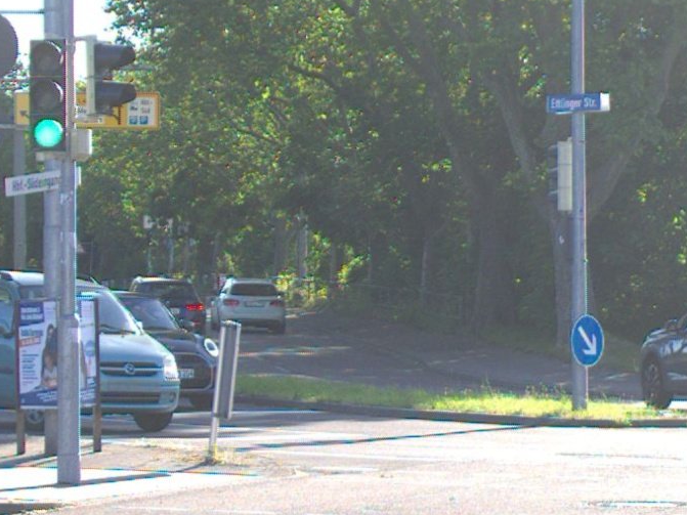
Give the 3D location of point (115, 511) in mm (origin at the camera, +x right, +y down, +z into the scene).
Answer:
(-1421, 1573, 21848)

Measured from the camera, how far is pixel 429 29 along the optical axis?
7897 centimetres

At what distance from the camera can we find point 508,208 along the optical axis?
79.1 meters

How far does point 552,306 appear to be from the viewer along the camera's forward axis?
7968 cm

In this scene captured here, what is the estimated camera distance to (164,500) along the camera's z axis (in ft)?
74.7

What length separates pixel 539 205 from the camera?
76.4 m

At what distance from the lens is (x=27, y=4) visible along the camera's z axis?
28752 mm

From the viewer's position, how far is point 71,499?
2241cm

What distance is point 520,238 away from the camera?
79131 millimetres

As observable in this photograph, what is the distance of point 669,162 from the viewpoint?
227 ft
